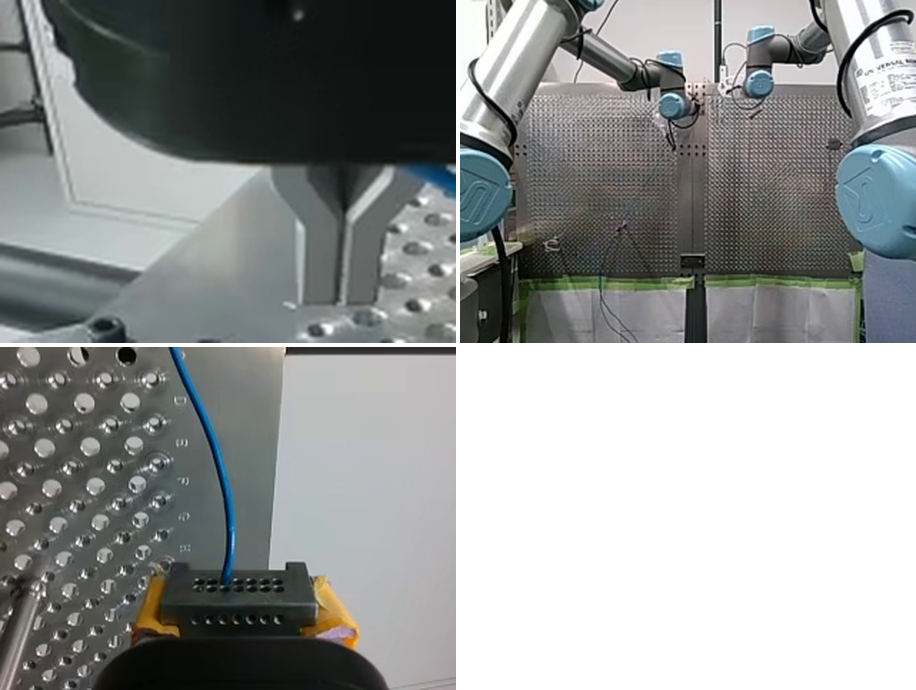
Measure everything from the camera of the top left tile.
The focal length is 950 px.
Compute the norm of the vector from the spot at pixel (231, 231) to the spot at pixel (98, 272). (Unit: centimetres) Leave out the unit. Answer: 6.2
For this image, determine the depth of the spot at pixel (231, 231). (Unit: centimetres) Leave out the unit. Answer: 30.2
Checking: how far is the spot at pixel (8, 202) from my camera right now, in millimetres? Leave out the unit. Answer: 1940
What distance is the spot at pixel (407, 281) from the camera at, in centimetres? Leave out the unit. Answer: 26.6
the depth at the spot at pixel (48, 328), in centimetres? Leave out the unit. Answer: 33.9
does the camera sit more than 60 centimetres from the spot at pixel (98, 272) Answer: No.
